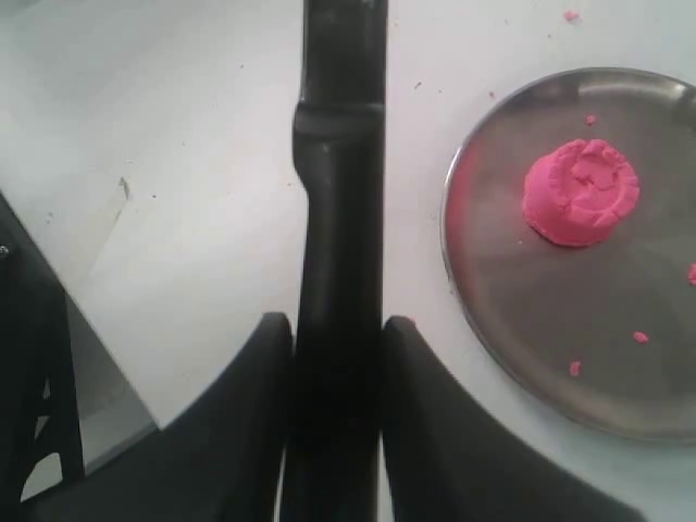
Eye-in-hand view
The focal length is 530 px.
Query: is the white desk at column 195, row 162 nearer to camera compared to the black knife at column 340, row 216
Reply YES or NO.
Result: NO.
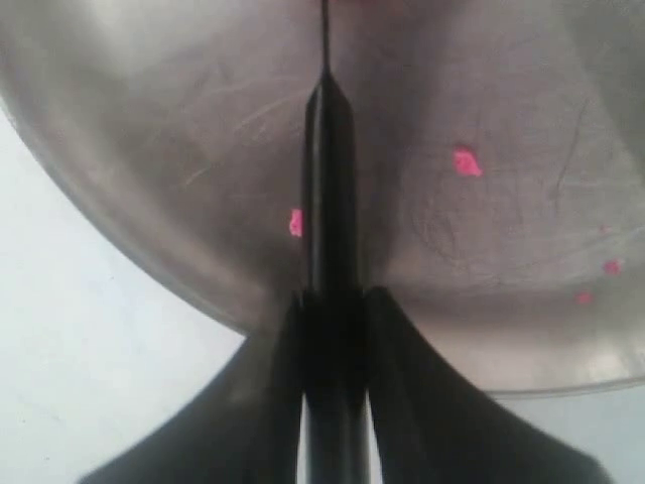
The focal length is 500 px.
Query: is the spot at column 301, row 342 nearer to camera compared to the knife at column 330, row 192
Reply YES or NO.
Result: YES.
